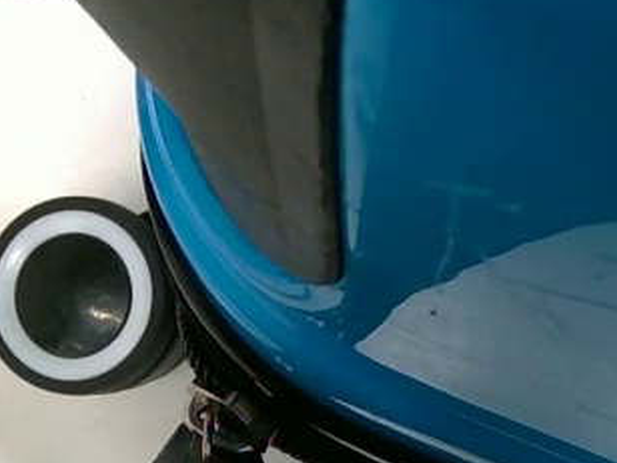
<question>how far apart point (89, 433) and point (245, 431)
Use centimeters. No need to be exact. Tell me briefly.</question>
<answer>The distance separating point (89, 433) and point (245, 431) is roughly 14cm.</answer>
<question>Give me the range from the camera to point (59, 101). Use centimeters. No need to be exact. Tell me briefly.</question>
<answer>The camera's distance to point (59, 101) comes out to 29cm.</answer>
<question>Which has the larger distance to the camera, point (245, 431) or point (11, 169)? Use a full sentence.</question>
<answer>Seen from the camera, of point (245, 431) and point (11, 169) the further one is point (11, 169).</answer>
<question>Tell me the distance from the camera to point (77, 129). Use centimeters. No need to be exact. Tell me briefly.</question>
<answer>Looking through the camera, point (77, 129) is about 29cm away.</answer>
